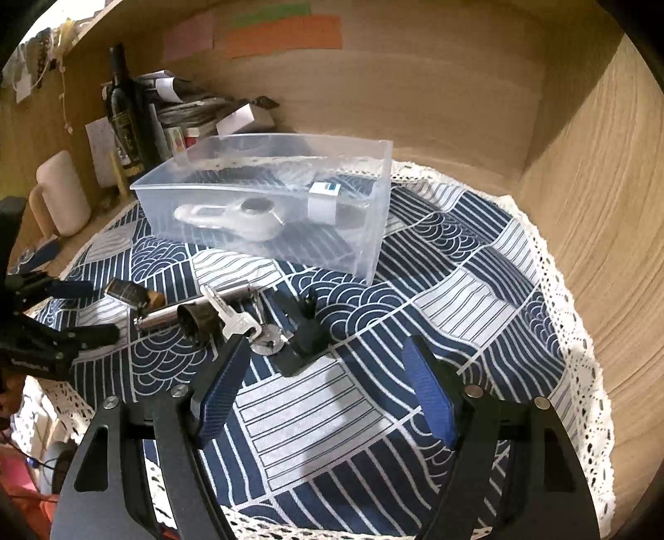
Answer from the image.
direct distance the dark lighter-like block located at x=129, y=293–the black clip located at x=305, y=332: 0.17 metres
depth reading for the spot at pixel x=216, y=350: 0.16 metres
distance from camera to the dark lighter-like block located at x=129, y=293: 0.18 metres
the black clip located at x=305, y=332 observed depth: 0.16 metres
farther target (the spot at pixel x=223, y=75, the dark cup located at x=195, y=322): the spot at pixel x=223, y=75
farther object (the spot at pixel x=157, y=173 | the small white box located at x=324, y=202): the spot at pixel x=157, y=173
